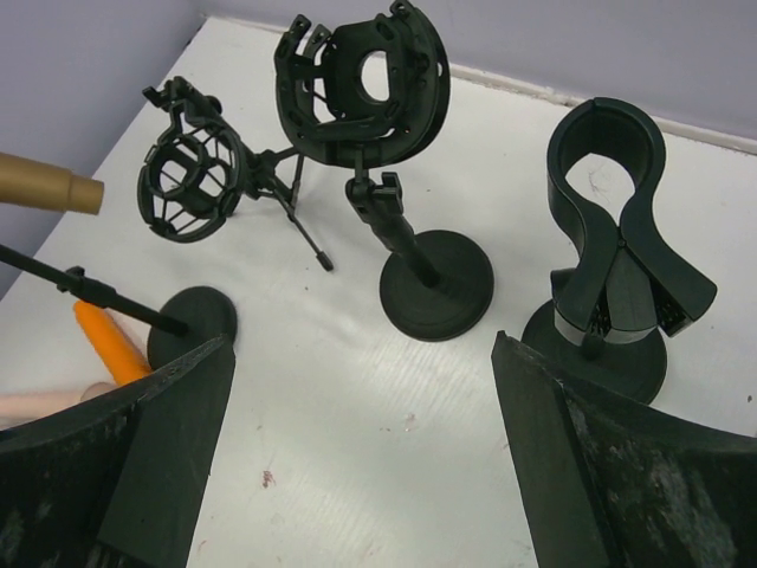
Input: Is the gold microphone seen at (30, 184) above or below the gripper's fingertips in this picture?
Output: above
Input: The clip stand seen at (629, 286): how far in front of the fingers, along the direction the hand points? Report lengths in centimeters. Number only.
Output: 2.8
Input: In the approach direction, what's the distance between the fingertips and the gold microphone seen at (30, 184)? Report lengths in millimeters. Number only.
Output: 152
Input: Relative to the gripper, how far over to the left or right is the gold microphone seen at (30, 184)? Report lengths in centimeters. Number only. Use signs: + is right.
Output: -21.0
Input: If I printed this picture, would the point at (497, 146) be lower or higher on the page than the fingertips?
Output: higher
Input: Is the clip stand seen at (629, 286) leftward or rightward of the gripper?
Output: right
